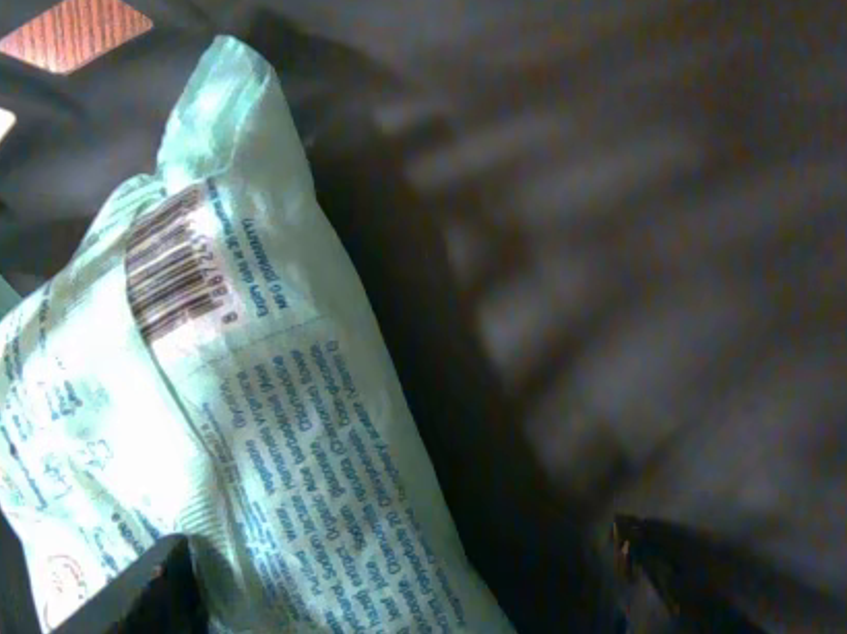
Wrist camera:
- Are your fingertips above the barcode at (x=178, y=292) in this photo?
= no
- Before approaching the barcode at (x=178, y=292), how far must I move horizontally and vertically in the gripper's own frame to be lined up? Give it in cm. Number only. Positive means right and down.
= [-2.6, -3.9]
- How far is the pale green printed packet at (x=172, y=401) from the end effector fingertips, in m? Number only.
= 0.037
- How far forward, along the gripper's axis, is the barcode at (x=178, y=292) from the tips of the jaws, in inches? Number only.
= 0.4
